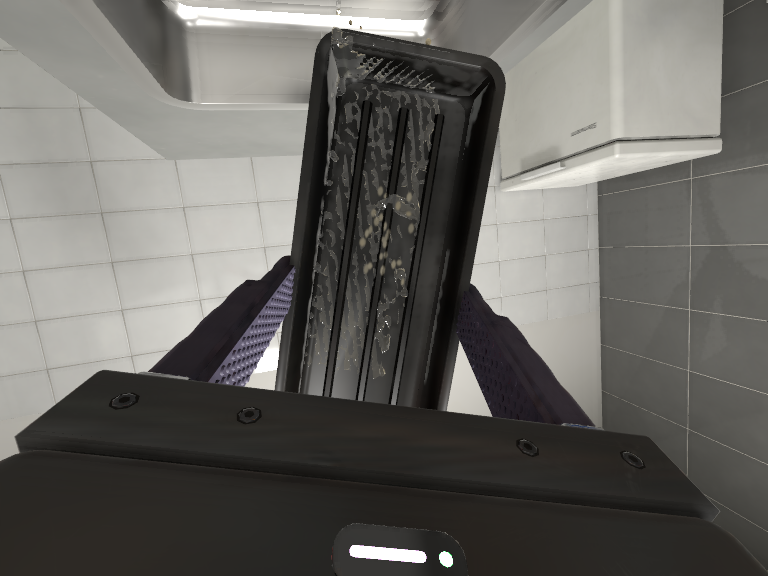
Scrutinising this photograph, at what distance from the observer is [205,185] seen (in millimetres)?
1468

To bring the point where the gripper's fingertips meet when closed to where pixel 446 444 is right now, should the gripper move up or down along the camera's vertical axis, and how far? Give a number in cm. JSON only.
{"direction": "down", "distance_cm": 3.3}

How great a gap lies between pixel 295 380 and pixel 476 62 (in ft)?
0.679

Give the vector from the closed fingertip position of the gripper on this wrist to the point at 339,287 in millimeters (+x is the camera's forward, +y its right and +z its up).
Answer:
(3, -24, 0)

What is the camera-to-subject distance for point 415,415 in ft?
0.249

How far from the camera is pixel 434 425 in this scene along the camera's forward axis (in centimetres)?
7.4

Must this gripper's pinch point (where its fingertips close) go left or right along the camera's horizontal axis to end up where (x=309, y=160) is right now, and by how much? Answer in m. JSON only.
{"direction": "left", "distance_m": 0.035}

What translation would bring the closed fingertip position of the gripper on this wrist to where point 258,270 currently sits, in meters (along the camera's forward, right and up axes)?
(1.350, -0.573, 0.080)

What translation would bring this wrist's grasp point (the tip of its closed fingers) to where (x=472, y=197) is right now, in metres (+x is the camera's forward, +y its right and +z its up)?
(-0.019, 0.053, 0.050)

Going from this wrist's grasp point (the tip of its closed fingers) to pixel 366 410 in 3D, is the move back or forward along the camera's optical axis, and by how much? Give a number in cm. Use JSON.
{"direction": "back", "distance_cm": 13.3}

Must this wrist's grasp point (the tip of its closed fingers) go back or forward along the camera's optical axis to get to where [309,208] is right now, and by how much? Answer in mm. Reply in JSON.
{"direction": "back", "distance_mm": 23}

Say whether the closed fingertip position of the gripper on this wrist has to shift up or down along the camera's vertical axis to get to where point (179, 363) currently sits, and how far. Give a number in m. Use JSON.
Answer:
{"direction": "down", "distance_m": 0.022}

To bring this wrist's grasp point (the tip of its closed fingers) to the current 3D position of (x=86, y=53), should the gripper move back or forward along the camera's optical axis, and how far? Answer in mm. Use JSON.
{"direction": "forward", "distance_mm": 92}

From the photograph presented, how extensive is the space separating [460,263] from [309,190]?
93 mm

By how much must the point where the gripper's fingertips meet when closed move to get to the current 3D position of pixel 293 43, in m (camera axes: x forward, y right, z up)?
(0.078, -0.073, 0.207)

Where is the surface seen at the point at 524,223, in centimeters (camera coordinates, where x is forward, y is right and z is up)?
(189.2, 78.5, 36.0)

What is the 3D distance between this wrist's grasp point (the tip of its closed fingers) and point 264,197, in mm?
1488

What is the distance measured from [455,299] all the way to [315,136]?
117 mm

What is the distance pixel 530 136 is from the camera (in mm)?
1532

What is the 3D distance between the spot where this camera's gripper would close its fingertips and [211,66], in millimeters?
234
